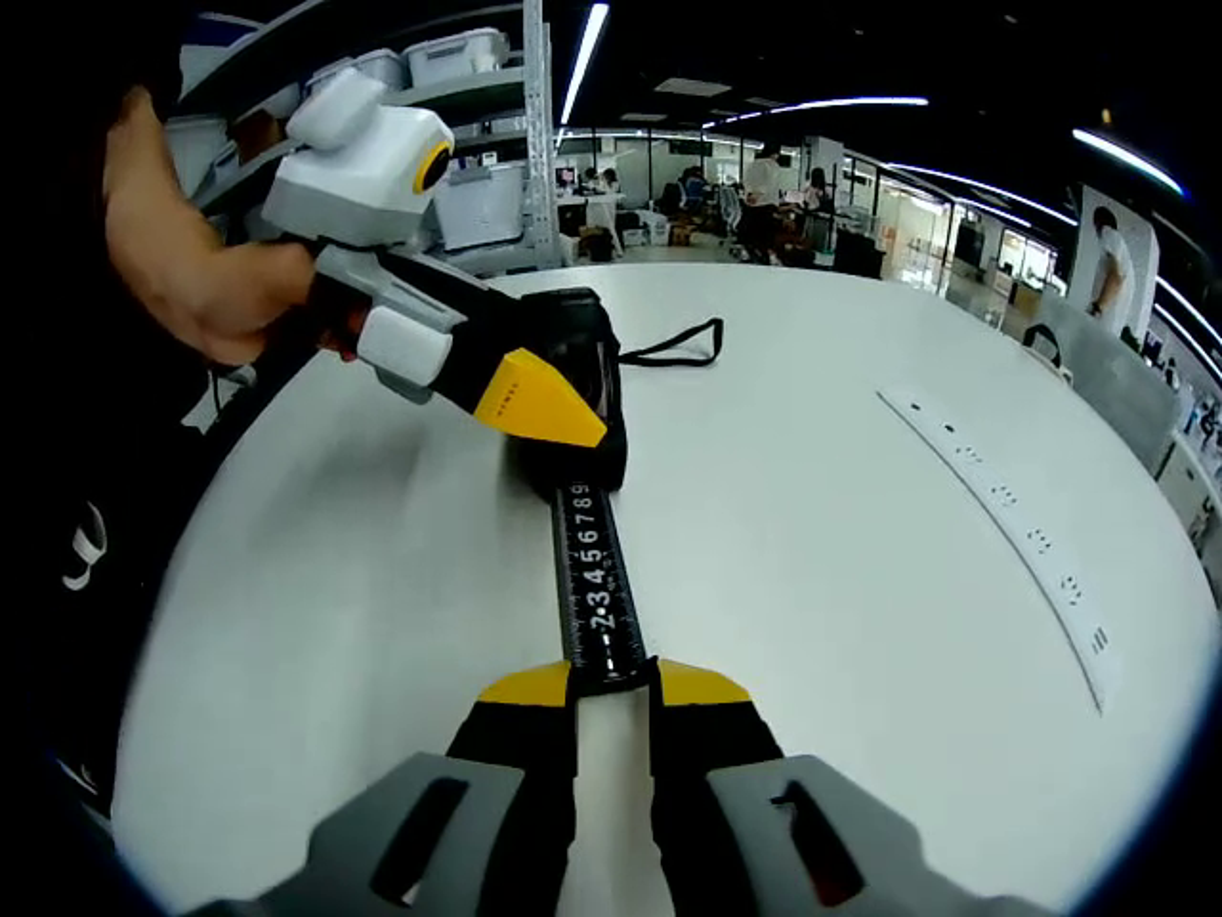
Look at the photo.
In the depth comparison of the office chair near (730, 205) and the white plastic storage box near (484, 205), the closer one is the white plastic storage box.
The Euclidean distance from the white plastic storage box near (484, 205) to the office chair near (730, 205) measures 4.267 metres.
